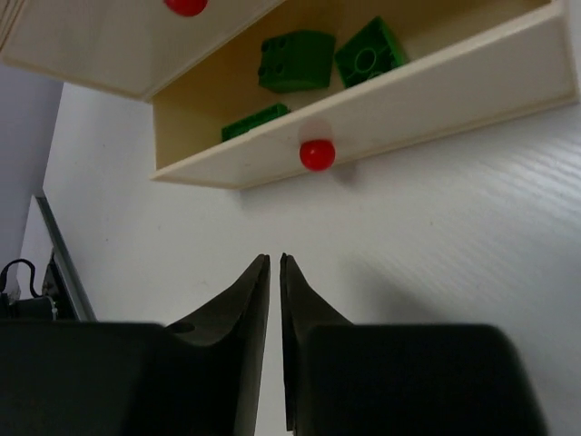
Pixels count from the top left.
### How far is the bottom drawer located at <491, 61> from the end effector fingertips, in millimeters? Leave out the unit.
104

### What's the along-axis gap between the gripper tips and the green lego located at <297, 58>, in millimeters? Leave out the unit.
140

### Estimate how far the green lego located at <297, 58> sits to the left or right of the gripper tips. (Unit: millimeters) Leave out the unit. Count right as positive.
9

### how much left or right till im lined up with the round red knob located at <318, 152>
(Unit: millimeters) Leave out the unit. Use signs: + is right.
20

